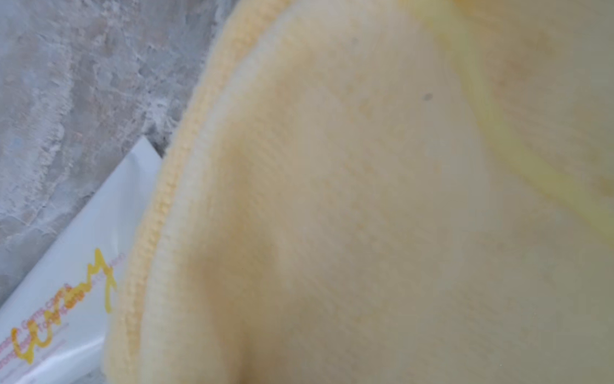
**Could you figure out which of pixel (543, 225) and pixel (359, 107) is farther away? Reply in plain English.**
Pixel (543, 225) is deeper.

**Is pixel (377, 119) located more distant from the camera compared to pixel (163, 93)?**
Nope.

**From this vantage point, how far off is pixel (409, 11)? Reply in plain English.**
Close to 7 cm.

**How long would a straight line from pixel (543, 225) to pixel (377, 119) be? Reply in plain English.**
Around 4 cm, point to point.

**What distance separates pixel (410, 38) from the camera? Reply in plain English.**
It's roughly 7 cm from the lens.

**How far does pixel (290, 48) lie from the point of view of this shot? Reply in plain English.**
Maybe 7 cm.

